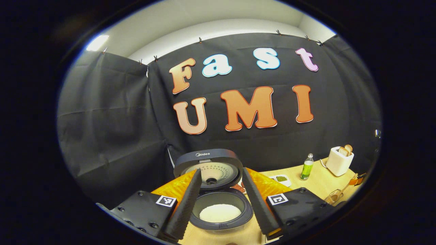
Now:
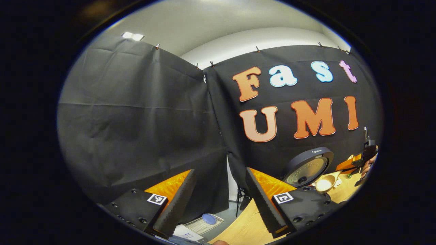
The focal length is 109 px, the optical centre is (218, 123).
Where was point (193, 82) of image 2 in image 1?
[133, 78]
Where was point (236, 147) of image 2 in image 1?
[176, 139]
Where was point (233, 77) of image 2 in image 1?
[170, 70]
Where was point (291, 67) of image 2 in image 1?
[228, 55]
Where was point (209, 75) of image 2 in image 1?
[152, 69]
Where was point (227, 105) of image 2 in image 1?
[164, 98]
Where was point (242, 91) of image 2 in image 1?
[175, 83]
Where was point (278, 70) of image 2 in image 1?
[213, 60]
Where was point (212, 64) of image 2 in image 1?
[155, 58]
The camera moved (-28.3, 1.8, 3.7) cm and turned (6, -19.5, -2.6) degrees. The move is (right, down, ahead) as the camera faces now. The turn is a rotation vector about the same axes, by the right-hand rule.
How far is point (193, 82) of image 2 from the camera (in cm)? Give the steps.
In image 1: (133, 78)
Lens distortion: too large to triangulate
Depth ≈ 98.3 cm
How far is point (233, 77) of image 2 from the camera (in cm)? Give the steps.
In image 1: (170, 70)
Lens distortion: too large to triangulate
Depth ≈ 105.4 cm
